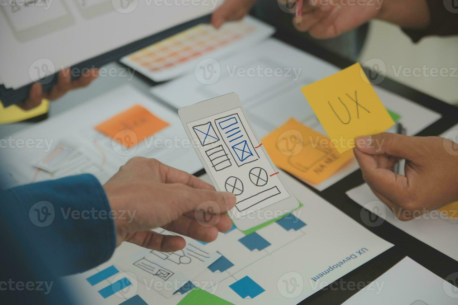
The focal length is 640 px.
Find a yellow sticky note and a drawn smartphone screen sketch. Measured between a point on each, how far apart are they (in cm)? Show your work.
Yellow sticky note: at (347, 107), depth ≈ 64.7 cm
Drawn smartphone screen sketch: at (237, 160), depth ≈ 59.2 cm
Offset in the image plane ≈ 12.5 cm
Depth offset = 64.7 - 59.2 = 5.5 cm
Total distance = sqrt(offset in the image plane^2 + depth offset^2) = sqrt(12.5^2 + 5.5^2) = 13.7 cm
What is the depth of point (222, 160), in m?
0.589
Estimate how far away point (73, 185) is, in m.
0.542
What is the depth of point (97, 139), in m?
0.794
